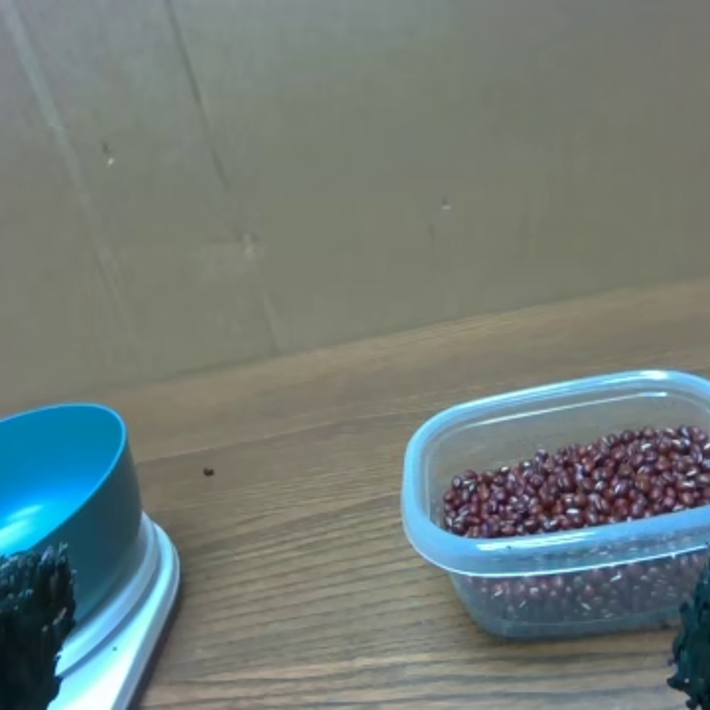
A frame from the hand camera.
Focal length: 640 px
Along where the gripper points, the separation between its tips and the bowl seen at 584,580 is 12.2 cm.
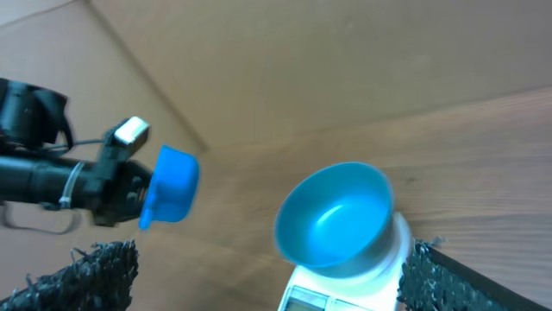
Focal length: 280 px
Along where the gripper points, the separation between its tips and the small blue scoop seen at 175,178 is 19.5 cm.
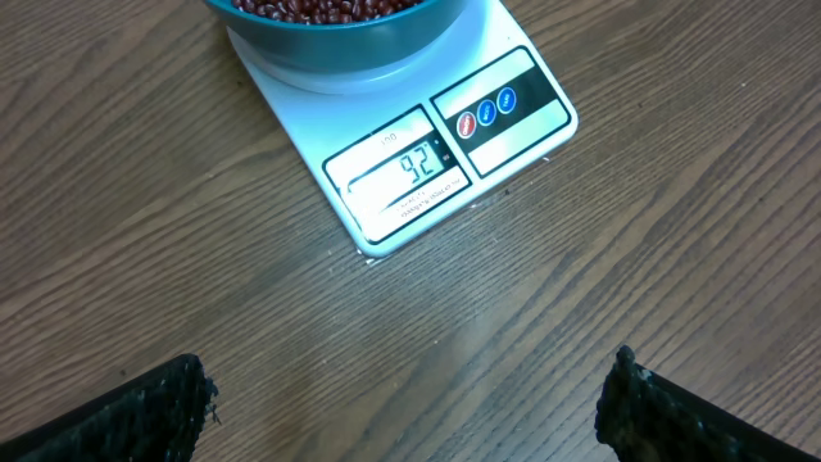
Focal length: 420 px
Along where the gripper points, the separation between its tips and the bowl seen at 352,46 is 12.0 cm.
